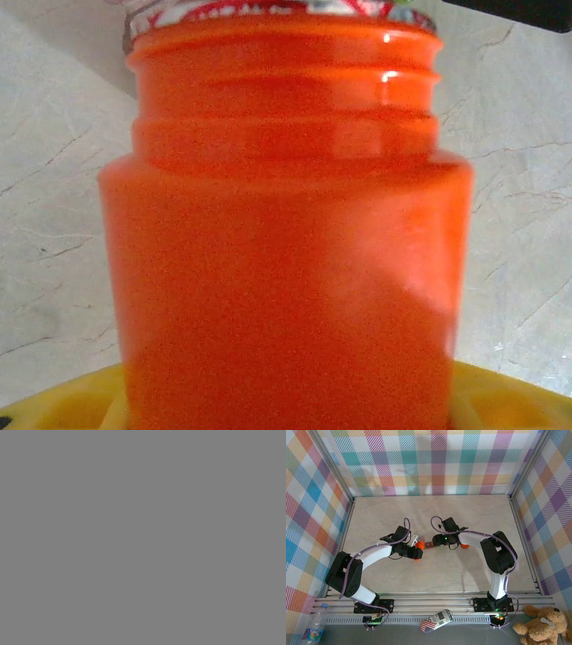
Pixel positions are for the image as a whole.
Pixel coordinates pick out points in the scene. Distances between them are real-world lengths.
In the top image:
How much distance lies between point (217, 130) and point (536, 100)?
0.215m

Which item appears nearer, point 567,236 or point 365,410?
point 365,410

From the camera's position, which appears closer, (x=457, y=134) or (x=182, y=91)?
(x=182, y=91)

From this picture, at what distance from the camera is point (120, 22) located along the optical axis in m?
0.122

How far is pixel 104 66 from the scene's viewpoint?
0.121 m

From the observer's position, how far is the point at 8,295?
0.112 metres

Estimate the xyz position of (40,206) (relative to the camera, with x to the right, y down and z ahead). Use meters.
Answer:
(-0.071, -0.002, 0.115)

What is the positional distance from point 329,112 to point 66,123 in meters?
0.098

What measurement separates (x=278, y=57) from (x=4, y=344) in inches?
4.59

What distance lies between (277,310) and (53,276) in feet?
0.317

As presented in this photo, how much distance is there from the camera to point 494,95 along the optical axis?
193mm

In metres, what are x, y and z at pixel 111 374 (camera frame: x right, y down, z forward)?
(-0.032, 0.029, 0.072)

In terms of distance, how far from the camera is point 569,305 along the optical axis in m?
0.228

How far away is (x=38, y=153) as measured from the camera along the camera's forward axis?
0.114m

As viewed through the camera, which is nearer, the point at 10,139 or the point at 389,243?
the point at 389,243

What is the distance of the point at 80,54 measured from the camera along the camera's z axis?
11.8cm

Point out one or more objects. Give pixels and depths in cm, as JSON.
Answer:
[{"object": "orange bottle", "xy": [288, 232], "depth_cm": 4.6}]

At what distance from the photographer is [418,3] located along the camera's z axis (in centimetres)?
17.1
